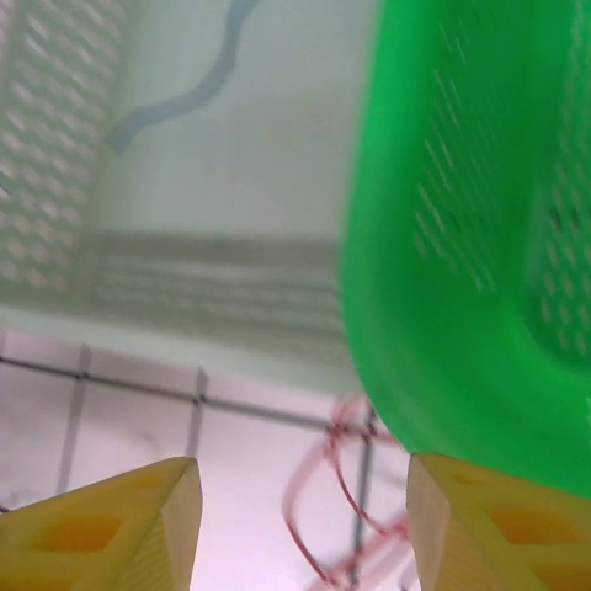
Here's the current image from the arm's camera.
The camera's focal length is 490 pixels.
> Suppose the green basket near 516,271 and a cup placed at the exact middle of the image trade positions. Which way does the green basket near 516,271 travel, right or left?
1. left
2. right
1. left
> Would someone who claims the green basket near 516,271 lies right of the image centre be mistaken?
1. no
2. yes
1. no
